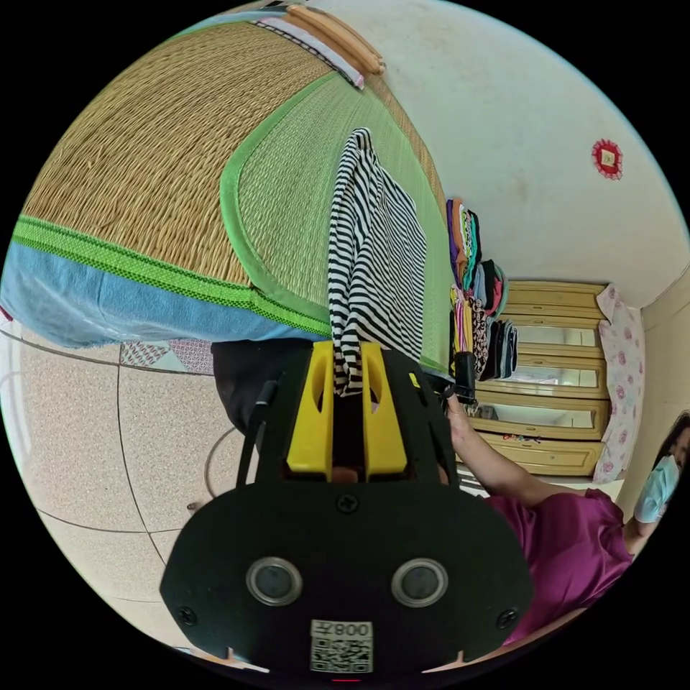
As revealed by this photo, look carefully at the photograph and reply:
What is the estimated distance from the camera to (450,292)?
1.250m

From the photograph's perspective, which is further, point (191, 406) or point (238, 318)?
point (191, 406)

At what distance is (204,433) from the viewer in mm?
793

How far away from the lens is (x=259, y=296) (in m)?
0.197

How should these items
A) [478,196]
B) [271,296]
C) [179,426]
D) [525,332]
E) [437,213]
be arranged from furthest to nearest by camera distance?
[525,332] > [478,196] > [437,213] > [179,426] > [271,296]

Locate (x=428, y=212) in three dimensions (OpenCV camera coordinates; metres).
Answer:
(0.398, -0.681, 0.818)

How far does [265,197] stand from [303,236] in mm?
74

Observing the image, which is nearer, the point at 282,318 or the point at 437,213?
the point at 282,318

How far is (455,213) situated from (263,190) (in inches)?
67.18

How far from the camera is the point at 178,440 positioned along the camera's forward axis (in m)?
0.679

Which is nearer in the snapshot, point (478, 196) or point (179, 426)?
point (179, 426)

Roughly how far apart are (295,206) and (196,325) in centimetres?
19.5

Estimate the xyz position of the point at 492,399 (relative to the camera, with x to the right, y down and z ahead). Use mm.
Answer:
(1926, 667, 2220)

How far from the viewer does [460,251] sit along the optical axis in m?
1.235

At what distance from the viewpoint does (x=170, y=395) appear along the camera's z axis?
0.667 m

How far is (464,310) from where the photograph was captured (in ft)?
3.815

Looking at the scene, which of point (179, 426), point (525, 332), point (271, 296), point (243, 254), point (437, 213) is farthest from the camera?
point (525, 332)

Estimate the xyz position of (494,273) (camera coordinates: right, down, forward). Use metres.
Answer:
(1.630, -0.848, 1.800)

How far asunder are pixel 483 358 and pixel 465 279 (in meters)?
0.737

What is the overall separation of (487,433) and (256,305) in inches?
115.79

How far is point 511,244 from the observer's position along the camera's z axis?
1578 millimetres

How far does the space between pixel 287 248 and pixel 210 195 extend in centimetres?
11.1

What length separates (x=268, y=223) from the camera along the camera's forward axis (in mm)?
193
